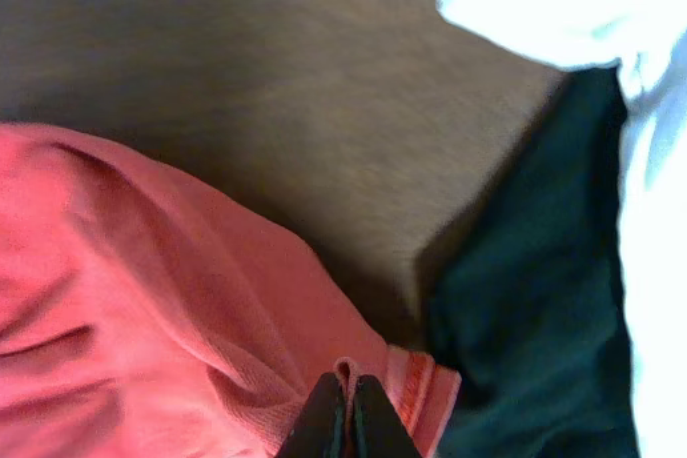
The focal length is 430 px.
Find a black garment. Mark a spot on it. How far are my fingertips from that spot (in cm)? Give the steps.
Where the fingertips would meet: at (345, 397), depth ≈ 9.5 cm
Black garment: at (529, 333), depth ≈ 17.6 cm
Ahead = object depth - fingertip depth = 17.6 - 9.5 = 8.1 cm
Right of the fingertips ≈ 7.5 cm
Down from the fingertips ≈ 0.4 cm
Distance = √(ahead² + right² + down²) = √(8.1² + 7.5² + 0.4²) = 11.0 cm
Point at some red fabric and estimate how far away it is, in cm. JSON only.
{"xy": [129, 385], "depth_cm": 21.4}
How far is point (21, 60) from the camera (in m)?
0.214
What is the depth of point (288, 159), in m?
0.199
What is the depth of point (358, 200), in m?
0.196
